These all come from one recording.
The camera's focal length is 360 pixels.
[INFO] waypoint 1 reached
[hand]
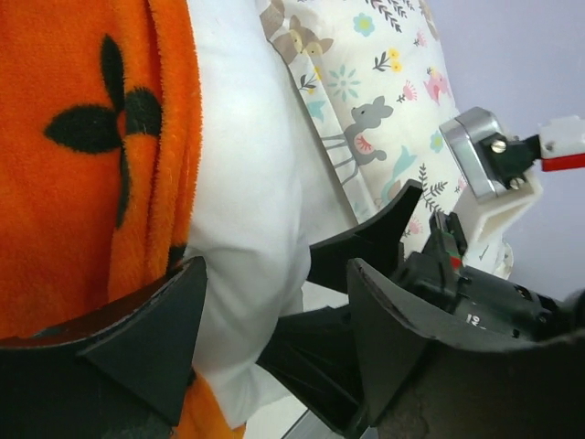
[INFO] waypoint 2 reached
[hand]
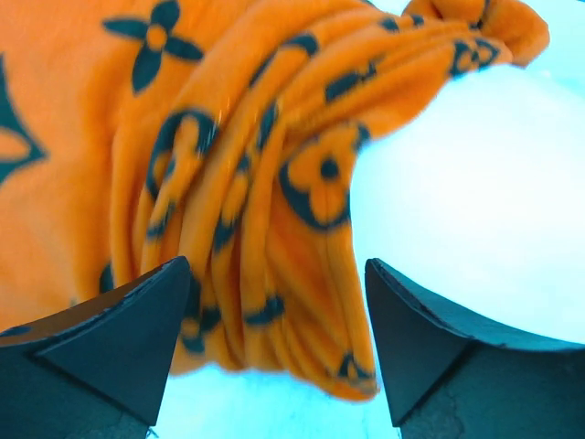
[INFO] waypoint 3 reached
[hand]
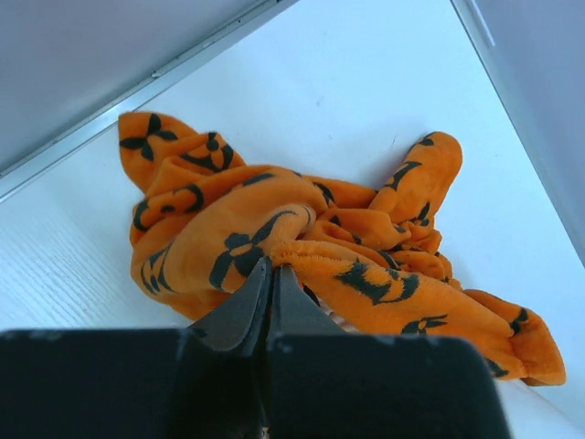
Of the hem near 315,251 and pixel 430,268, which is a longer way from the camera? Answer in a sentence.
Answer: It's pixel 430,268.
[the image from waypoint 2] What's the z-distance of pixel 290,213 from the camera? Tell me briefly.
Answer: Approximately 0.187 m.
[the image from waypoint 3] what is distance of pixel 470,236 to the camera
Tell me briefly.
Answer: Approximately 0.491 m.
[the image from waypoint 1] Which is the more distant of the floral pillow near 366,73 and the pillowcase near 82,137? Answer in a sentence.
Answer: It would be the floral pillow.
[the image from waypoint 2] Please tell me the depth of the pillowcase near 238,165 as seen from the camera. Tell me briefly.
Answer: Approximately 0.174 m.
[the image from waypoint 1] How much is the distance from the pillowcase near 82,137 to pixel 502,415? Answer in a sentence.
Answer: It's about 0.138 m.
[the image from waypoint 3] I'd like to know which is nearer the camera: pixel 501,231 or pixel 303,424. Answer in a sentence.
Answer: Pixel 303,424 is closer.
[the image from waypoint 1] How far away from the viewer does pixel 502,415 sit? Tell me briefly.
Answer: About 0.047 m from the camera.
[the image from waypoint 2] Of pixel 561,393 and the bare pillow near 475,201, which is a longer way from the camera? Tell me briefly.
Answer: Looks like the bare pillow near 475,201.
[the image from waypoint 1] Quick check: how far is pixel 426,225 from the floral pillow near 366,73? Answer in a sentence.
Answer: It comes to 0.198 m.
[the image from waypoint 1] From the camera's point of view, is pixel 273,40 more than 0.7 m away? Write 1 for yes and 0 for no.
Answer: 0
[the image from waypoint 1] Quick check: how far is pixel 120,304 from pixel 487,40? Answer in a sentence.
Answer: That's roughly 0.586 m.
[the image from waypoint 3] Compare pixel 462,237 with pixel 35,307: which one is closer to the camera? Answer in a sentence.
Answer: Pixel 35,307 is closer to the camera.
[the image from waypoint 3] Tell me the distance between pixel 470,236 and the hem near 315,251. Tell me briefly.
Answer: Around 0.421 m, point to point.
